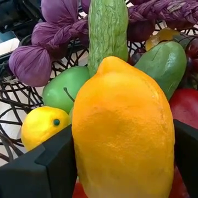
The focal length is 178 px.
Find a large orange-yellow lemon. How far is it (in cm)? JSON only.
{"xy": [122, 126], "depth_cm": 7.6}
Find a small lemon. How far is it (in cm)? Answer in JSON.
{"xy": [46, 126], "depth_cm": 17.0}
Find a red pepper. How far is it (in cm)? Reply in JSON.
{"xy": [197, 110], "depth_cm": 13.9}
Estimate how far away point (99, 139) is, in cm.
7.8
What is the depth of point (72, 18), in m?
0.220
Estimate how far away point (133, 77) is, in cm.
8.5
